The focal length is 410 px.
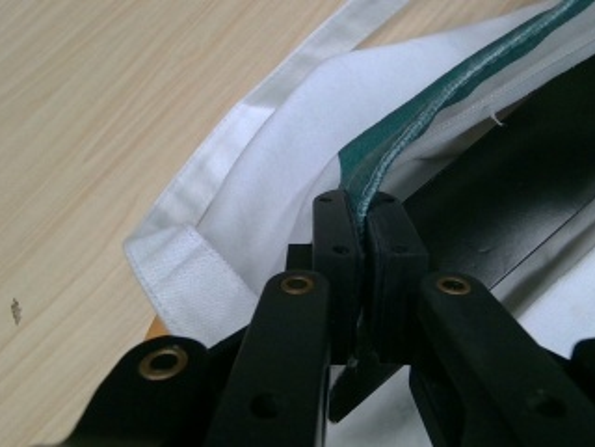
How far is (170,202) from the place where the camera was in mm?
243

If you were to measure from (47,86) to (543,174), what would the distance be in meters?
0.32

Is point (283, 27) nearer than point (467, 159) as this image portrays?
No

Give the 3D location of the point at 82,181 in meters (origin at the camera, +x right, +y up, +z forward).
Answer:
(-0.138, 0.027, 0.271)

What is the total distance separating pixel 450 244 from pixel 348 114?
0.09 meters

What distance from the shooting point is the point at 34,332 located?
0.25 meters

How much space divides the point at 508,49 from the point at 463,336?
10.1 centimetres

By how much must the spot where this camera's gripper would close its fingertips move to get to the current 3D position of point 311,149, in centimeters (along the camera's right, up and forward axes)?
(-1.0, 4.1, 10.3)

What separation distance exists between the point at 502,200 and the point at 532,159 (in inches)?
0.86

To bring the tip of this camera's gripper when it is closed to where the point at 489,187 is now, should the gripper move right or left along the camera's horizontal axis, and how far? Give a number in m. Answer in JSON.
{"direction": "right", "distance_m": 0.060}

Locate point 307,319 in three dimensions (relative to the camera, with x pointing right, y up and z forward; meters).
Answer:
(0.002, -0.016, 0.067)

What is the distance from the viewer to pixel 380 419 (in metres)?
0.19

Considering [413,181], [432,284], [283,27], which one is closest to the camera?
[432,284]

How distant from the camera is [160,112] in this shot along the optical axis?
27.4 cm

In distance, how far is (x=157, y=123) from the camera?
10.72 inches

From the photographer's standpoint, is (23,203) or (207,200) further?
(23,203)

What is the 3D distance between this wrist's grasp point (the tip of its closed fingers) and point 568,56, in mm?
92

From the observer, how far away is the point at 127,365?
6.2cm

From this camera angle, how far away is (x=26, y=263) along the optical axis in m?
0.26

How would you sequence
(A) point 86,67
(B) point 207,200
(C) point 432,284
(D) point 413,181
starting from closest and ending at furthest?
(C) point 432,284, (D) point 413,181, (B) point 207,200, (A) point 86,67

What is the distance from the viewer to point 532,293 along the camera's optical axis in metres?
0.18

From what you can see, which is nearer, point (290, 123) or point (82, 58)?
point (290, 123)

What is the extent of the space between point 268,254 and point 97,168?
5.51 inches

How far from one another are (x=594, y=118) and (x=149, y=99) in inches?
10.07

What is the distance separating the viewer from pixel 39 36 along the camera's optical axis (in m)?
0.31

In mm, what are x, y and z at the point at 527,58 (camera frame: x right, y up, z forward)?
(75, 54, 126)

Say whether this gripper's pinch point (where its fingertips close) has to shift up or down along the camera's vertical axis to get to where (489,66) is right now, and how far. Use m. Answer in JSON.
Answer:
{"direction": "up", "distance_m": 0.052}
